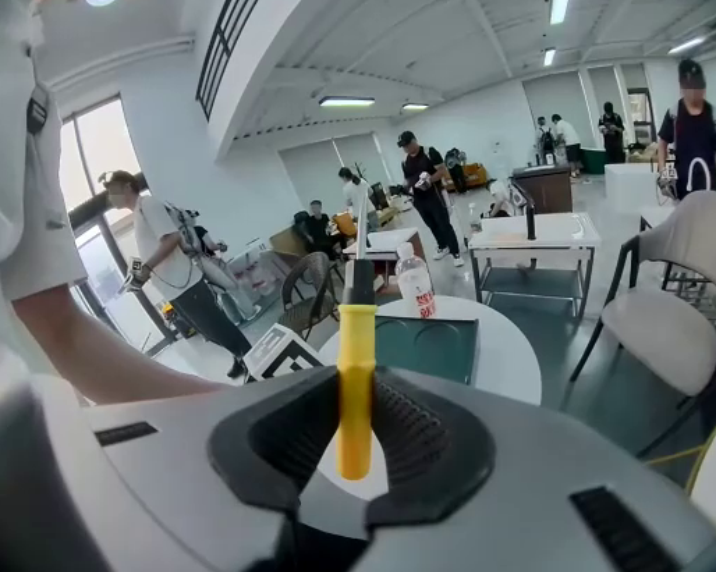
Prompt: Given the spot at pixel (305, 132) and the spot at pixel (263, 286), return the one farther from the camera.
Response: the spot at pixel (305, 132)

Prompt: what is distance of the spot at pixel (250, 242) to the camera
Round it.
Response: 3.4 m

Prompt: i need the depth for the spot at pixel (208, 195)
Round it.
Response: 2.8 m

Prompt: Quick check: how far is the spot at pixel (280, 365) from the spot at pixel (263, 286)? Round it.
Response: 3.3 m

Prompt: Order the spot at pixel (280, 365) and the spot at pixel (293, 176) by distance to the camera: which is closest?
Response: the spot at pixel (280, 365)

